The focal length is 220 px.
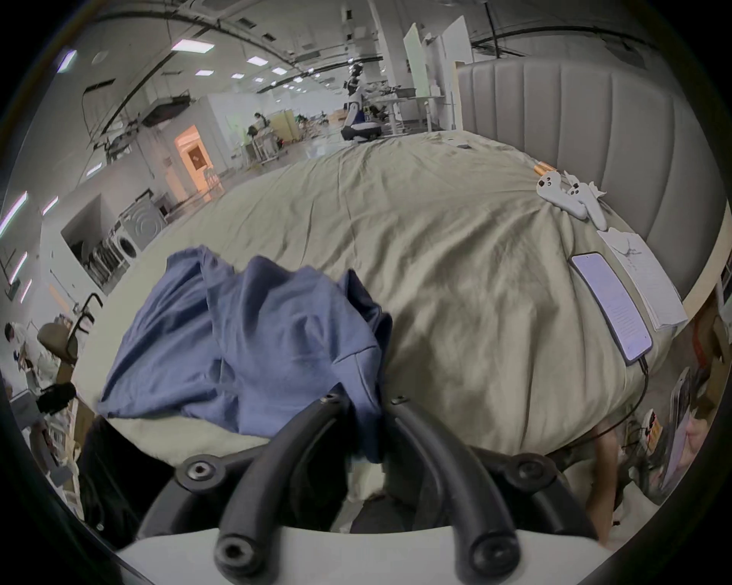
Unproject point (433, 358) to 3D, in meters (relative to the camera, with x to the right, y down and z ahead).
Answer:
(0.057, 0.056, 0.173)

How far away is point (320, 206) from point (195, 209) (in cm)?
107.4

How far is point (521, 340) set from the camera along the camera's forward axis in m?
0.161

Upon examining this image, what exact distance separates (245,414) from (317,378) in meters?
0.086

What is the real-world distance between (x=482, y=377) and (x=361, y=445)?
0.118 m

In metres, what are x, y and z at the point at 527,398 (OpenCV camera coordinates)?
(0.129, 0.085, 0.129)

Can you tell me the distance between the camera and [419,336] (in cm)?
19.0

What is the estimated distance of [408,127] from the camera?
3731 mm

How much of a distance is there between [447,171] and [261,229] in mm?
446

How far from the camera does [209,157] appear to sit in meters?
4.751

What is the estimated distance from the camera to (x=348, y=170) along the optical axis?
22.13 inches

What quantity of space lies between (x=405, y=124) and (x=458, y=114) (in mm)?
2336

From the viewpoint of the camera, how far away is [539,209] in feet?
0.930

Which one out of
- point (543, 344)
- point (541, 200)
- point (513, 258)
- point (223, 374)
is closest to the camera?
point (543, 344)

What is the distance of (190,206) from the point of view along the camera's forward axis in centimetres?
417.0

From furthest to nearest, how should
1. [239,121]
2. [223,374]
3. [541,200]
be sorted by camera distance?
[239,121] > [541,200] > [223,374]

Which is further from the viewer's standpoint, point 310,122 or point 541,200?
point 310,122

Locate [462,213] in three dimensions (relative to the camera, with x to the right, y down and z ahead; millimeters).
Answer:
(153, -127, 308)

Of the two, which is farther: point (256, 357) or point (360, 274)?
point (360, 274)

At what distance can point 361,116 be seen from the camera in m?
3.032

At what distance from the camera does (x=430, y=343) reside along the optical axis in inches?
7.19

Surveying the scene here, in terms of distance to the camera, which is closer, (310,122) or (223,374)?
(223,374)

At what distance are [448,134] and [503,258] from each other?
33.90 inches
